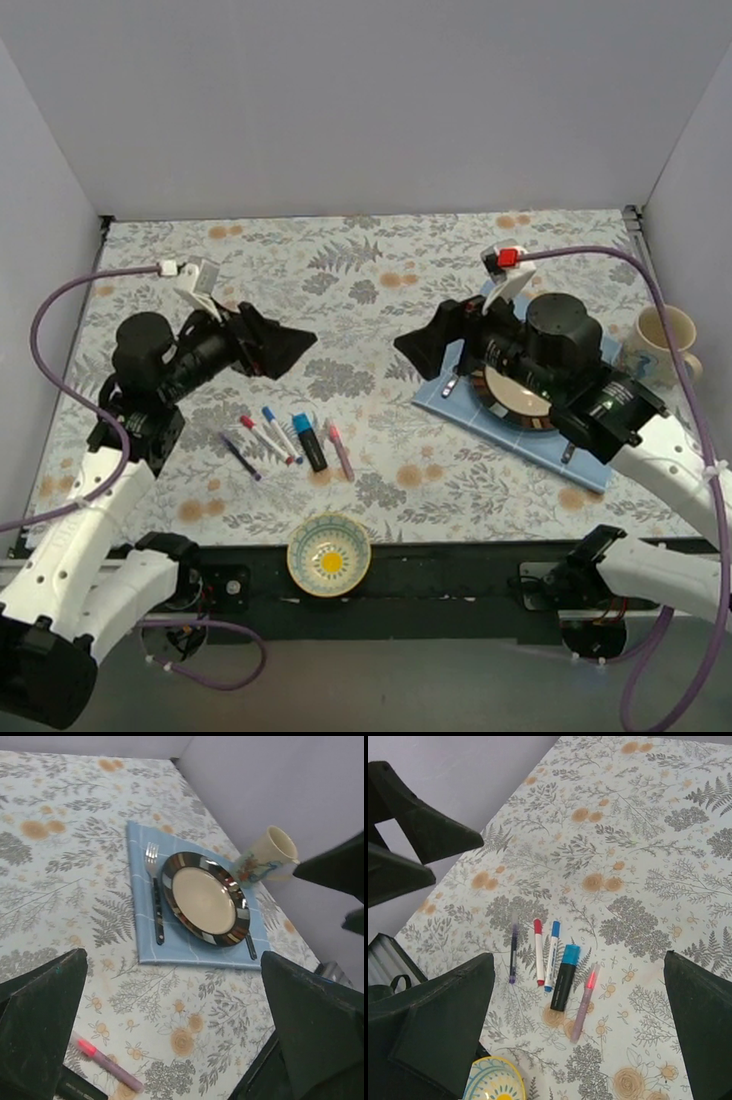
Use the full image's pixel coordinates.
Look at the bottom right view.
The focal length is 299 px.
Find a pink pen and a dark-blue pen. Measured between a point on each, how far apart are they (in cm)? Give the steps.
Pink pen: at (585, 1001), depth ≈ 44.5 cm
Dark-blue pen: at (514, 953), depth ≈ 53.7 cm
Gap in the image plane ≈ 14.1 cm
Depth gap = 53.7 − 44.5 = 9.2 cm
Straight-line distance = √(gap in the image plane² + depth gap²) = √(14.1² + 9.2²) = 16.8 cm
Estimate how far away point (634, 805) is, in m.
0.585
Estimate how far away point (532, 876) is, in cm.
60.8
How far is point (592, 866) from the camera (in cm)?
55.9
